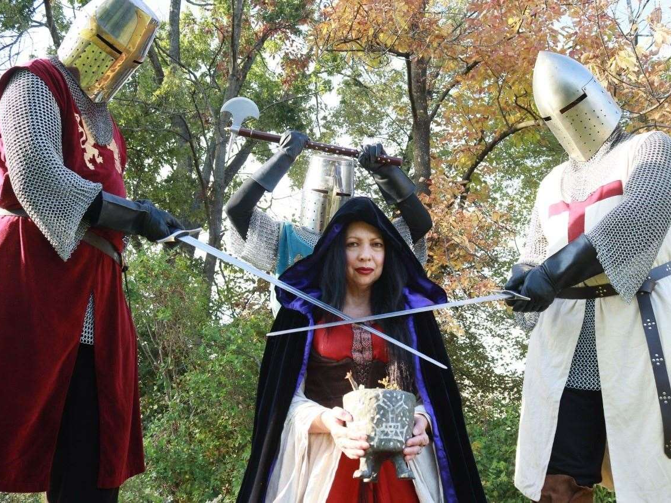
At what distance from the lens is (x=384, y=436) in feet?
6.46

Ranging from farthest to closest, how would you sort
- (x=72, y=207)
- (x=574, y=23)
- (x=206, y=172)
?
(x=206, y=172) → (x=574, y=23) → (x=72, y=207)

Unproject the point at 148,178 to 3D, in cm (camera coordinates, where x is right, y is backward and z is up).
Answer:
(-285, -1066, 111)

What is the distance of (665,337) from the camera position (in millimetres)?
2489

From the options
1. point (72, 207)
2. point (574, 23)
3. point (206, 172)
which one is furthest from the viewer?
point (206, 172)

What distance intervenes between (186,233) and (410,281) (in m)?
0.89

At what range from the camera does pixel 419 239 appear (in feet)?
10.3

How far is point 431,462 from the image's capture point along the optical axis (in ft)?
7.94

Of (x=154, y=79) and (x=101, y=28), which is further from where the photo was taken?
(x=154, y=79)

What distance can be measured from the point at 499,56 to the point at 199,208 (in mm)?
6147

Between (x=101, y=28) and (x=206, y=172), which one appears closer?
(x=101, y=28)

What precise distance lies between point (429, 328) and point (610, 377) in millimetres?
684

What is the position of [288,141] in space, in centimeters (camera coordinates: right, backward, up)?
(-22, -325, 51)

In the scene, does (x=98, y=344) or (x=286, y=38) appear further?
(x=286, y=38)

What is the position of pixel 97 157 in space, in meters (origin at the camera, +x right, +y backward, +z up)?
(-0.86, -2.52, 0.34)

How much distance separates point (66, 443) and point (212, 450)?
3344 millimetres

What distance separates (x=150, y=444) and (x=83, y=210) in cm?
341

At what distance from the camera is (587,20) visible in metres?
6.29

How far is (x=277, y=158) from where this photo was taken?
3192 mm

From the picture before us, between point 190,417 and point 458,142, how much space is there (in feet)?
16.1

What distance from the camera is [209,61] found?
13068mm

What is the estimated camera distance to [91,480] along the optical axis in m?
2.28

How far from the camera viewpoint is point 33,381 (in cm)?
218
